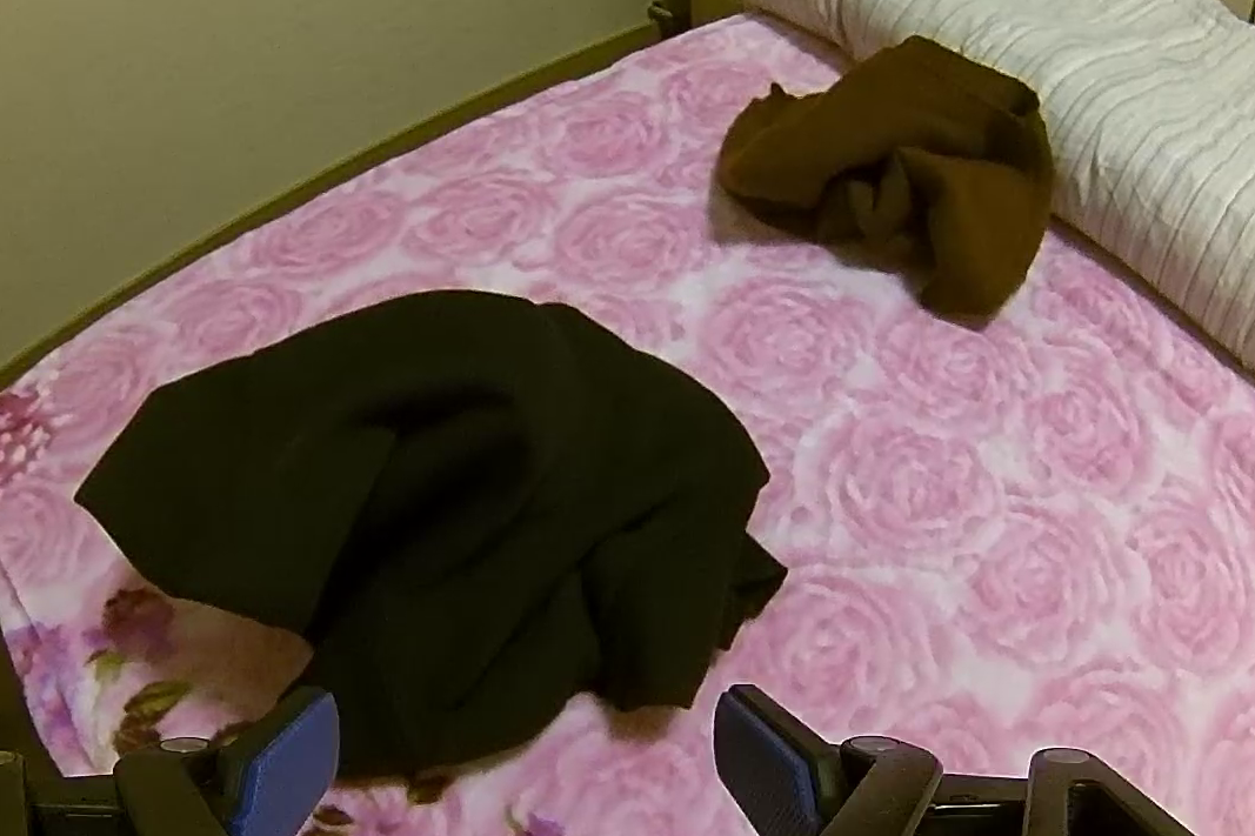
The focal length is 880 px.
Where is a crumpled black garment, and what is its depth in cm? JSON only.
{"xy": [451, 524], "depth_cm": 44.4}
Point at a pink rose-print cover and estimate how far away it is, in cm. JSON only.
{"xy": [1050, 501], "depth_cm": 51.0}
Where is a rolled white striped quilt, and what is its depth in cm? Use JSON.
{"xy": [1168, 113], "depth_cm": 55.6}
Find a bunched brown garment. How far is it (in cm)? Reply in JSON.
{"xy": [898, 172], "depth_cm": 59.3}
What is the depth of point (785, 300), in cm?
63.6
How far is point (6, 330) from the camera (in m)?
1.375
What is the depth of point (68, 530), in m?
0.565
